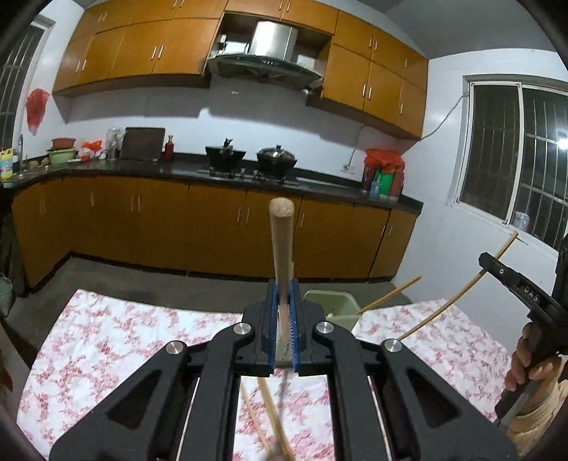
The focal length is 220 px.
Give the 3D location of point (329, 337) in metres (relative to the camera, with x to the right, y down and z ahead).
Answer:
(0.017, 0.040, 0.073)

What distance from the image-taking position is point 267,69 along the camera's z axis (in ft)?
4.196

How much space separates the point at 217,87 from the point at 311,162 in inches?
43.72

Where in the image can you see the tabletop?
(106, 340)

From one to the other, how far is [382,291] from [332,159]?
52.89 inches

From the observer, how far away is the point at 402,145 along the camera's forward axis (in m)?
1.999

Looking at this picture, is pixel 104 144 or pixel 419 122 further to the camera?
pixel 419 122

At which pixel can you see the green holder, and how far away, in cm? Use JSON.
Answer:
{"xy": [332, 305], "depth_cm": 37.1}

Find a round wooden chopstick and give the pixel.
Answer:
[281,245]

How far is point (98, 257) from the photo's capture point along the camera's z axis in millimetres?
1298

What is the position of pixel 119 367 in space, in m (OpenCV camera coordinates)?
(-0.279, 0.235, 0.237)

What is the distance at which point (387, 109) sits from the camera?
5.116ft

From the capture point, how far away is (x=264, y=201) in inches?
56.57

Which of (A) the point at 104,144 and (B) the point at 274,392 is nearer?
(B) the point at 274,392

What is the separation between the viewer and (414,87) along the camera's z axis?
1.511 metres

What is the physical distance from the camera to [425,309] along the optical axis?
59.9 cm

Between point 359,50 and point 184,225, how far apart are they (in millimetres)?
1994

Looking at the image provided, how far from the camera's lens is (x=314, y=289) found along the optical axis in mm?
1719

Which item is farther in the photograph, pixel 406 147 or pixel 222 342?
pixel 406 147

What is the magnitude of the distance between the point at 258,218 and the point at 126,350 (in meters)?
1.234
